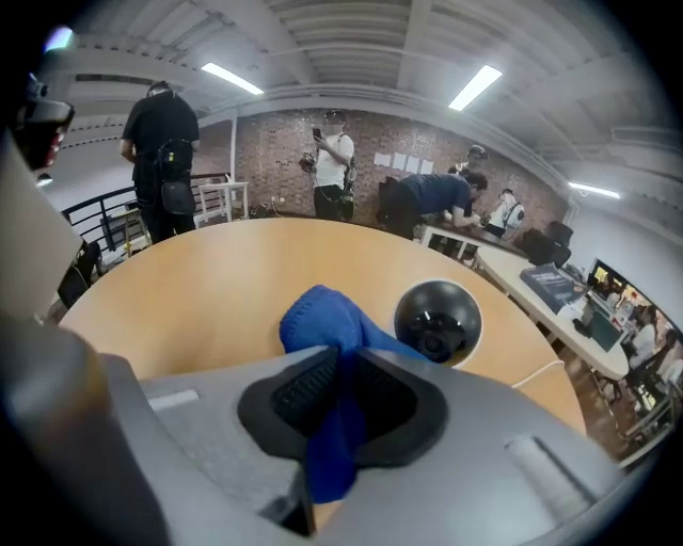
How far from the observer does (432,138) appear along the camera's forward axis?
2.21 meters

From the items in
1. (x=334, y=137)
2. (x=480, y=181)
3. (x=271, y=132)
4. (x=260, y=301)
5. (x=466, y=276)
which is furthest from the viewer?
(x=271, y=132)

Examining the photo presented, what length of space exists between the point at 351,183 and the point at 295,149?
207.9 cm

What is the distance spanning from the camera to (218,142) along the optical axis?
257.4 cm

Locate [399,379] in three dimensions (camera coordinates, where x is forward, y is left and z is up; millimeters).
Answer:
(60, -23, -48)

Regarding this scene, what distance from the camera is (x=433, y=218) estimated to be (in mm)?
1203

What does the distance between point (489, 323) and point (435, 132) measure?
3499mm

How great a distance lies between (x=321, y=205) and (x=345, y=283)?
64.76 inches

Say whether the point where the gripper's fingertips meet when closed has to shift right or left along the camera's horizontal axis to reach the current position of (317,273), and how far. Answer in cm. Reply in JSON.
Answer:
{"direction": "left", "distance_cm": 4.6}

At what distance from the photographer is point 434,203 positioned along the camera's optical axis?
1.07 metres

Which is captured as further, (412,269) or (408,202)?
(408,202)

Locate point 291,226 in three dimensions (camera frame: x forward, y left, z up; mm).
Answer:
(514, 183, 145)

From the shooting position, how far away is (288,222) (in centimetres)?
55.1

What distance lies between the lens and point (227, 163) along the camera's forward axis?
2.85 m

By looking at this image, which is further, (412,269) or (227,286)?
(412,269)

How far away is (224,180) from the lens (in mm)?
2597

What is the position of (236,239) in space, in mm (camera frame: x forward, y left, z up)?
(372, 291, 80)

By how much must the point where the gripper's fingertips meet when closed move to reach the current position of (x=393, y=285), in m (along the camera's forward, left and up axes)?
(0.188, -0.096, 0.023)

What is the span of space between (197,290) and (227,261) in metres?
0.10

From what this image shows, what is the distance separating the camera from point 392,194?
45.62 inches

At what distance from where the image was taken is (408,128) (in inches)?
87.18

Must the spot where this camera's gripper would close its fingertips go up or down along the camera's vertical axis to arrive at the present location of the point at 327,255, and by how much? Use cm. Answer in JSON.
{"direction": "up", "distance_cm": 8.6}

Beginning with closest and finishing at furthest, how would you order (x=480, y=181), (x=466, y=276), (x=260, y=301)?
(x=260, y=301) < (x=466, y=276) < (x=480, y=181)

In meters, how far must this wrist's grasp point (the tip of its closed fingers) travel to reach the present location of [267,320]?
0.12

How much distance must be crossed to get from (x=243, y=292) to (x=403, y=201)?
1196 mm

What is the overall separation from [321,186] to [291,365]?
181.7 cm

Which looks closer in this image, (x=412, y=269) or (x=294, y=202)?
(x=412, y=269)
